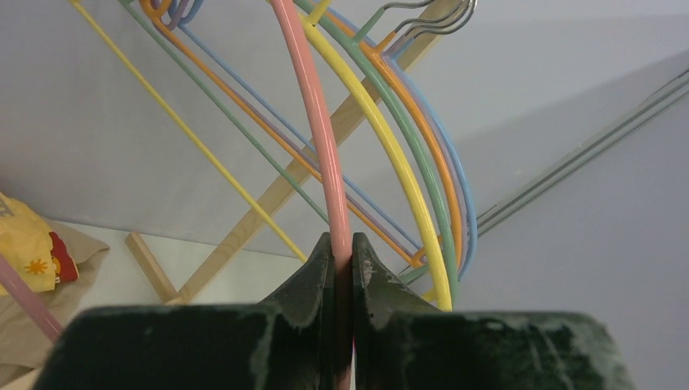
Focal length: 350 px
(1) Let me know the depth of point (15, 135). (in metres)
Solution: around 0.395 metres
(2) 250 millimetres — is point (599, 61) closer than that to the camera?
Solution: nope
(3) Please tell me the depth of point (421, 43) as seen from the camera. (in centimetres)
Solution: around 27.9 centimetres
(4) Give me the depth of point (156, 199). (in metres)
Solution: around 0.528 metres
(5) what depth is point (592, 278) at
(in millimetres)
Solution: around 716 millimetres
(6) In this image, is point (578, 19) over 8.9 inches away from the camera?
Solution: yep
